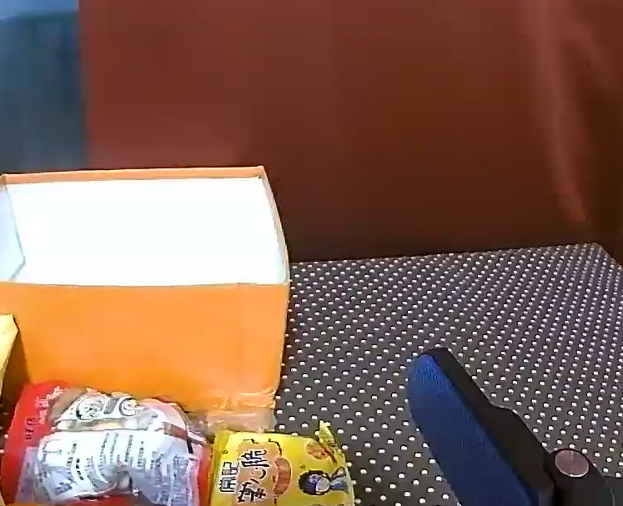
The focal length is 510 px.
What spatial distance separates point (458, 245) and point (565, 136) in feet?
0.631

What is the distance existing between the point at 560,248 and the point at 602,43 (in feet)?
0.893

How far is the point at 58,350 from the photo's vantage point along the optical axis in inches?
12.55

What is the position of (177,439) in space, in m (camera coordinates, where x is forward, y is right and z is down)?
(0.269, -0.071, 0.106)

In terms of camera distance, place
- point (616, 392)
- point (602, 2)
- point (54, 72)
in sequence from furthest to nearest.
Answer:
1. point (54, 72)
2. point (602, 2)
3. point (616, 392)

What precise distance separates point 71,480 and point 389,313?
33.6cm

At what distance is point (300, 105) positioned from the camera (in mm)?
503

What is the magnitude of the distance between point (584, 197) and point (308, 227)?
1.237 feet

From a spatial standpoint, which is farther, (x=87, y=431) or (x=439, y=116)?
(x=439, y=116)

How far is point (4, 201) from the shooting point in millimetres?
474

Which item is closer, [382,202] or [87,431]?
[87,431]

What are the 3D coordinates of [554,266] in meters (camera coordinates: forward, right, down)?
(0.610, 0.315, 0.023)

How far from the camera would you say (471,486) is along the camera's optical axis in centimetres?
8.4

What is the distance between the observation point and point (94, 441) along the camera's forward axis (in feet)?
0.850

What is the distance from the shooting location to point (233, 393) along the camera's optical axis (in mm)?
358

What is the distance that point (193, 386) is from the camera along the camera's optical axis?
35.0 centimetres

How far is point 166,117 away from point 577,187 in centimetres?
51.6

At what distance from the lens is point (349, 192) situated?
1.843ft

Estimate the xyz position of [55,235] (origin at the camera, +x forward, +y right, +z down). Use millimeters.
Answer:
(513, -278, -16)

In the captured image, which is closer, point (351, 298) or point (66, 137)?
point (351, 298)

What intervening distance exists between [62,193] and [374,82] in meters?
0.347

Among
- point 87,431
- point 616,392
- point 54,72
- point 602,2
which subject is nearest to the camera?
point 87,431

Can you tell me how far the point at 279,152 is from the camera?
525 mm
